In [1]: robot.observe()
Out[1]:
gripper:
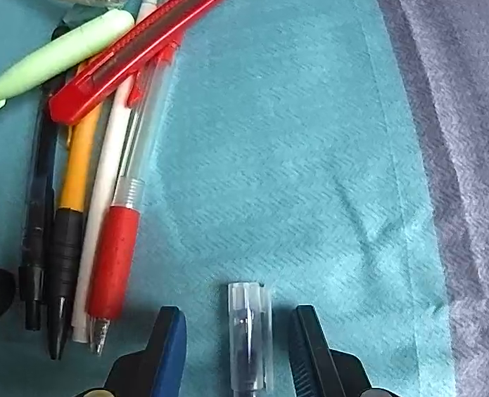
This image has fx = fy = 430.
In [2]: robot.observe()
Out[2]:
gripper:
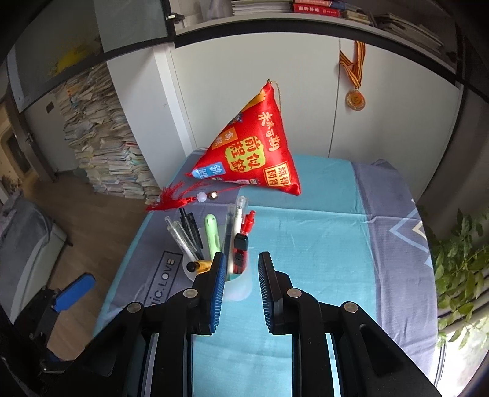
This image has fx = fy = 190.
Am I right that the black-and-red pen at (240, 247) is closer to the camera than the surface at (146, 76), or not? yes
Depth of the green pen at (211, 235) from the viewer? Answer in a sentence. The depth is 20.1 cm.
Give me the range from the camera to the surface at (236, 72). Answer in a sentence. That's 46.9 cm.
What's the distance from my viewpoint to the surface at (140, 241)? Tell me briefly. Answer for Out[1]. 14.3 cm from the camera.
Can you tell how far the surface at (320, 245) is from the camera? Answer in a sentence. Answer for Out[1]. It's 13.1 cm away.
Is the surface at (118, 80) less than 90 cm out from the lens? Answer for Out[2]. yes
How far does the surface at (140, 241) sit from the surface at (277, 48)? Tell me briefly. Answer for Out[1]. ~8.6 cm
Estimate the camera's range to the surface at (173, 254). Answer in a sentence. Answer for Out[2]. Its depth is about 29.8 cm.
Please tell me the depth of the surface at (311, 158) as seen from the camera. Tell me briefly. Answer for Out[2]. Somewhere near 42.3 cm.
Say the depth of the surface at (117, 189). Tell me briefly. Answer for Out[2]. Depth: 119.3 cm.
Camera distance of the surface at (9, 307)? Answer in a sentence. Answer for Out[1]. The depth is 14.1 cm.
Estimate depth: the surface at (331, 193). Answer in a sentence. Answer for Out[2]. It's about 34.5 cm away.
